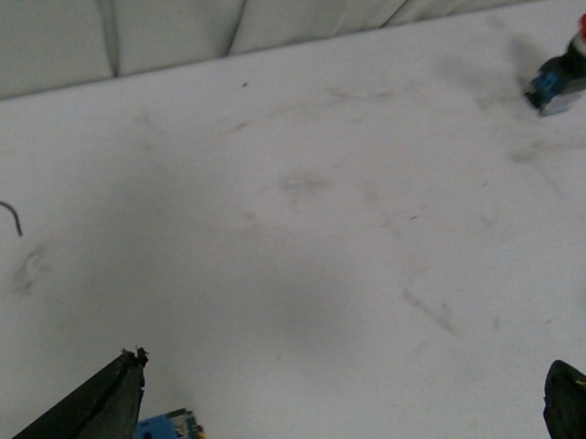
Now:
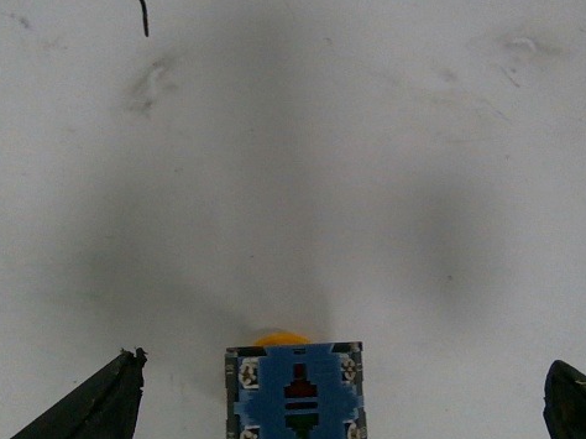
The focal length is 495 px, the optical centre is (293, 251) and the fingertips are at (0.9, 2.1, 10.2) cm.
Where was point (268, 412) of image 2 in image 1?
out of view
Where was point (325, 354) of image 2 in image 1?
[162, 421]
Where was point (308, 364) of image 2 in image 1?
[152, 430]
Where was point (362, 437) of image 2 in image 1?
out of view
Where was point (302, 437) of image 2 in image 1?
out of view
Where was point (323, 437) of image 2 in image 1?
out of view
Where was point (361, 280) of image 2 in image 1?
[217, 371]
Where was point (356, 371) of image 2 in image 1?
[191, 426]
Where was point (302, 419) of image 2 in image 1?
out of view
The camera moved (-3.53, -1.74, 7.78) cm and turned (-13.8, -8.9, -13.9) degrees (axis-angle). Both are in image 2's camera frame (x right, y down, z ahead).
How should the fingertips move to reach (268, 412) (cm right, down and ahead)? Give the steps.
In image 1: out of view, so can't triangulate
Depth by eye: about 11.9 cm
Right of the camera = (x - centre x) * depth / focal length = (268 - 293) * 11.9 / 495 = -0.6 cm
Down from the camera = (y - centre y) * depth / focal length = (412 - 251) * 11.9 / 495 = 3.9 cm
From the fingertips = (right, down, depth) - fingertips = (-0.6, 3.9, 11.9) - (0.9, 2.1, 10.2) = (-1.5, 1.8, 1.7) cm
Would the fingertips close on that exact spot? no
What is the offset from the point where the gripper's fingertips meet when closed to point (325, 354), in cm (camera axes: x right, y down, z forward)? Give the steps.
In image 1: (162, 421)
Lens distortion: small
With the camera's turn undone = (162, 421) rotated by (13.8, 8.9, 13.9) degrees = (225, 269)
Disparity in x = 225 - 325 = -100 px
Pixels from centre = 225 - 293 = -68 px
Depth = (focal length * move right - pixels from centre * move ahead) / disparity = (495 * (-3.53) - (-68) * 7.78) / (-100) = (-1747.35 - (-529.04)) / (-100) = -1218.31 / (-100) = 12.2 cm
Right of the camera = (x - centre x) * depth / focal length = (325 - 293) * 12.2 / 495 = 0.8 cm
Down from the camera = (y - centre y) * depth / focal length = (354 - 251) * 12.2 / 495 = 2.5 cm
From the fingertips = (right, down, depth) - fingertips = (0.8, 2.5, 12.2) - (0.9, 2.1, 10.2) = (-0.1, 0.4, 2.0) cm
Would the fingertips close on that exact spot? no
